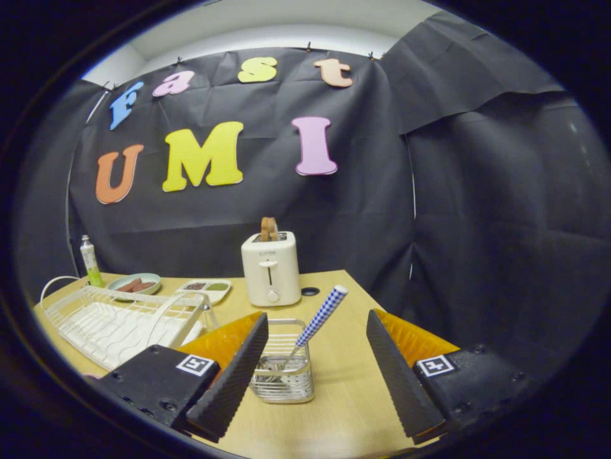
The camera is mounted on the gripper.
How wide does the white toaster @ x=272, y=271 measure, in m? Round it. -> 0.12 m
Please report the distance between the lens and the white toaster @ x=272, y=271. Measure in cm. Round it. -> 41 cm
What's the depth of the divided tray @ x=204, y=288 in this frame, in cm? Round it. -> 52 cm
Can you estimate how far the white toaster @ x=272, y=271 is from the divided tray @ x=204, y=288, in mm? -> 280 mm
